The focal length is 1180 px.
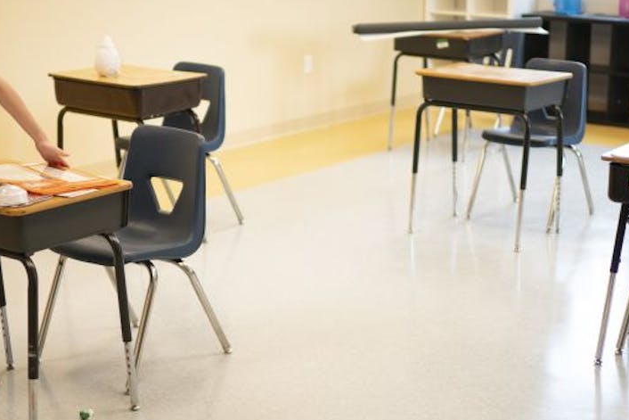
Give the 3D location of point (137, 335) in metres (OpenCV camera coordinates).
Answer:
(-0.62, 0.44, 4.14)

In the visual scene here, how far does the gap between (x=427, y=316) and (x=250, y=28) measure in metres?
3.85

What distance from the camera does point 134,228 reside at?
14.0 feet

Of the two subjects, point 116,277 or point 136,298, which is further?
point 136,298

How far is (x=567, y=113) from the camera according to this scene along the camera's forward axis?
19.8 ft

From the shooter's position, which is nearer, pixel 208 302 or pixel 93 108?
pixel 208 302

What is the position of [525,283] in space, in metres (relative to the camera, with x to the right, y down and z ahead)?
(0.92, 0.32, 5.12)

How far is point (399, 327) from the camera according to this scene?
4.59 meters

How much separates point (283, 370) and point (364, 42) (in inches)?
211

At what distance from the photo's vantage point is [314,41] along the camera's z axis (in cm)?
865

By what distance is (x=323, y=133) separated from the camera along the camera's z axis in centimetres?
858

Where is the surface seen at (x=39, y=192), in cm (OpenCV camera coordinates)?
(-81, -5, 347)

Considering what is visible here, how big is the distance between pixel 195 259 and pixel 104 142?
2036 millimetres

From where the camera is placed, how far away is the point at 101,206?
3582mm

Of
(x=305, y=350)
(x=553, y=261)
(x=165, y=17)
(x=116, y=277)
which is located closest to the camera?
(x=116, y=277)

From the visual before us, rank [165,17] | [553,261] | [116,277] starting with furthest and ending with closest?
[165,17], [553,261], [116,277]

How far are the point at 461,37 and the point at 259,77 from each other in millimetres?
1463

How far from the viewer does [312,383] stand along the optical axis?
160 inches

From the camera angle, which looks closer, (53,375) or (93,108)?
(53,375)

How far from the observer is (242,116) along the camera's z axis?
8142 mm

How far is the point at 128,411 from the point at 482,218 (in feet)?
9.20

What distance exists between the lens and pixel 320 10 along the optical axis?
8.63 meters

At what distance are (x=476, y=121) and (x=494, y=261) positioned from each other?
394 centimetres
